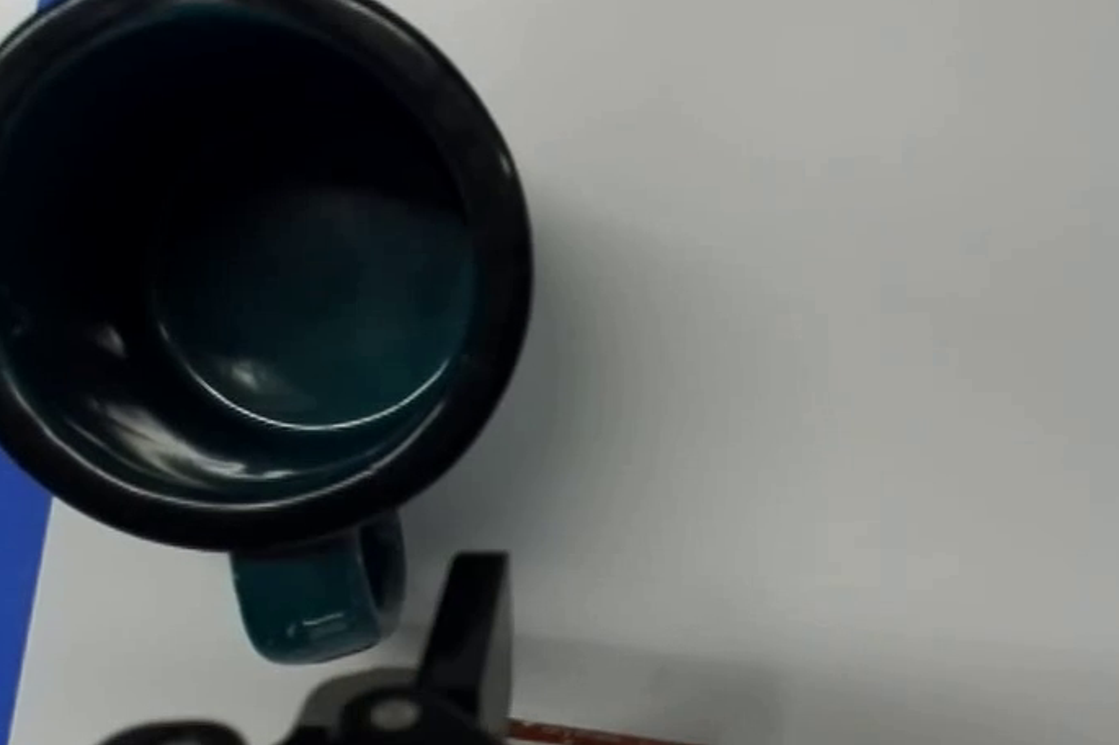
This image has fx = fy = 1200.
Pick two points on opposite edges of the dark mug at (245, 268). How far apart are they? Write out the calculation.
True size ≈ 10.2 cm
Edge pixels: (69, 502), (422, 36)
Apparent size = √((422 - 69)² + (502 - 36)²) = 585 px
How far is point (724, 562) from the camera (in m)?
0.318
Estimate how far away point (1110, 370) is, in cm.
31.5
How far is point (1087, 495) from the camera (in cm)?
32.0
